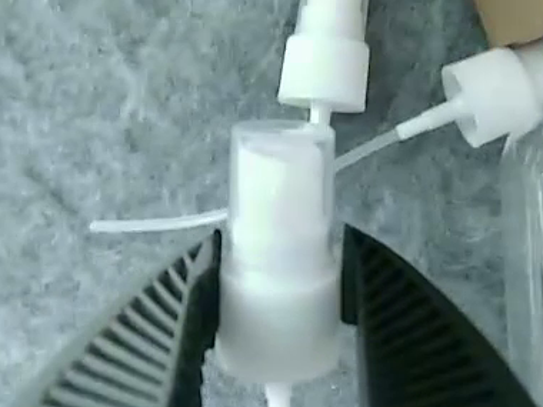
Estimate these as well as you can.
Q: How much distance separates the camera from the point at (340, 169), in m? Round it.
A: 0.18
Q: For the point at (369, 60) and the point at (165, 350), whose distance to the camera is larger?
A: point at (369, 60)
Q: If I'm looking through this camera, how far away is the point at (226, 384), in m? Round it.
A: 0.19
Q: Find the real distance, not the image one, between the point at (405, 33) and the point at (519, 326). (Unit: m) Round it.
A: 0.09
